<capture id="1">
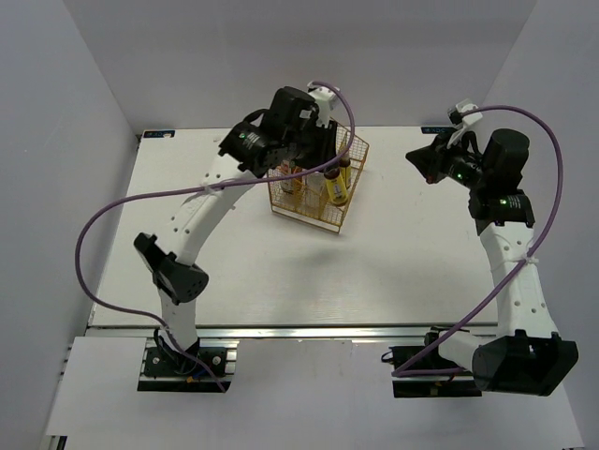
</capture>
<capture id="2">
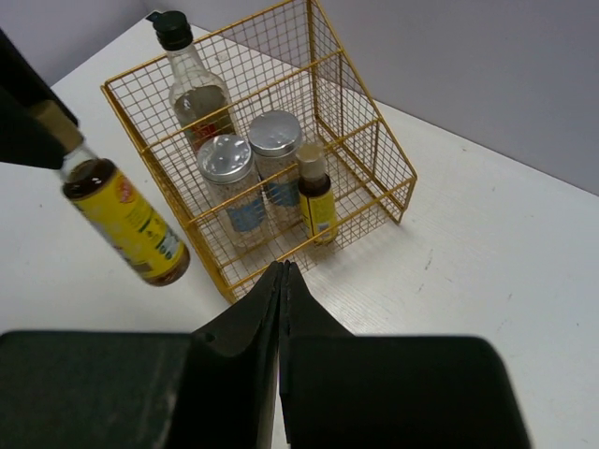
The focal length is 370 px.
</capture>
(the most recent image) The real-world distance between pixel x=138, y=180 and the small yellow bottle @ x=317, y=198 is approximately 36.4 cm.
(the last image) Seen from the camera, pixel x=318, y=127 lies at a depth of 61.7 cm.
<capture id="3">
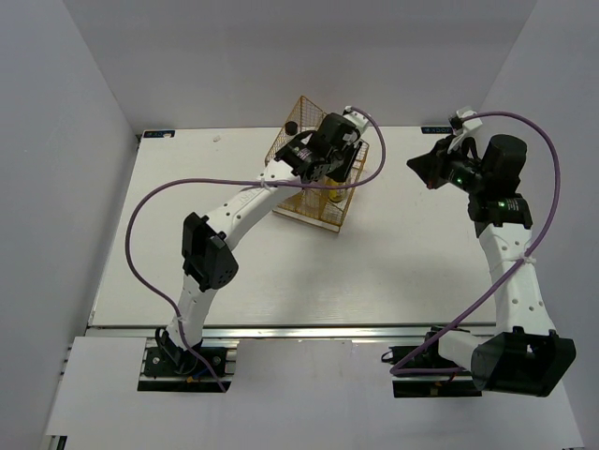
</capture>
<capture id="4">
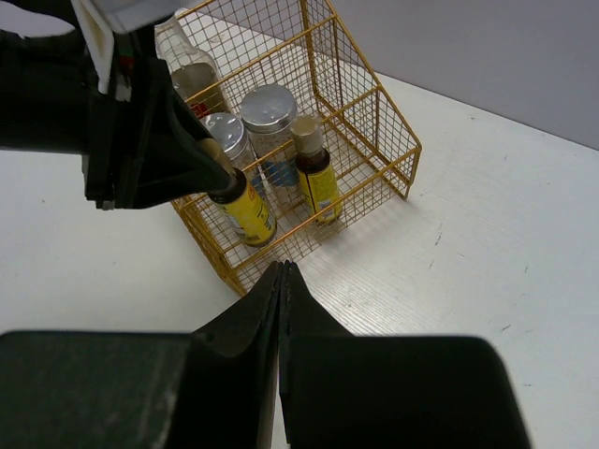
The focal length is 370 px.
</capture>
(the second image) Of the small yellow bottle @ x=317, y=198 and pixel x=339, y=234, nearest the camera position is the small yellow bottle @ x=317, y=198.
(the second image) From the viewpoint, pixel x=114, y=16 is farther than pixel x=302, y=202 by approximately 41.9 cm.
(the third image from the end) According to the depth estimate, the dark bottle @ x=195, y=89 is 37.8 cm from the camera.
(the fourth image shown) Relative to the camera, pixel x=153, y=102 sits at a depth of 18.8 cm.
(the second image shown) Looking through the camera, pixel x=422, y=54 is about 52.7 cm away.
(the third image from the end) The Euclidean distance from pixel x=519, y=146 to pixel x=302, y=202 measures 35.4 cm.
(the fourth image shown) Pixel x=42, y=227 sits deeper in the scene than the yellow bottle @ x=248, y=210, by 23.9 cm.
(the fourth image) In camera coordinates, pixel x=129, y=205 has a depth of 23.4 cm.
